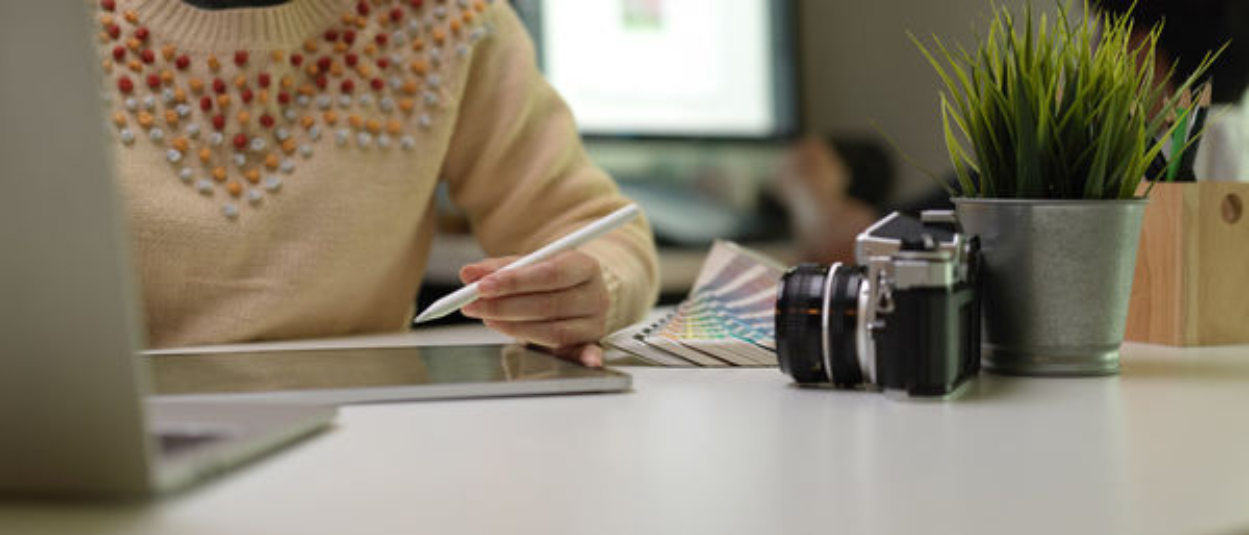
[request] Please work out how wide the metal plant pot at (1054, 282) is.
[reply] 9.0 cm.
[request] How far back from the lens is the metal plant pot at (1054, 282)?
[reply] 96.9 cm.
[request] From this photo, how wide is the color palette sample at (717, 315)?
[reply] 5.8 cm.
[request] In terms of distance to the camera, which is greater: the color palette sample at (717, 315) or the digital tablet at (375, 375)?
[reply] The color palette sample.
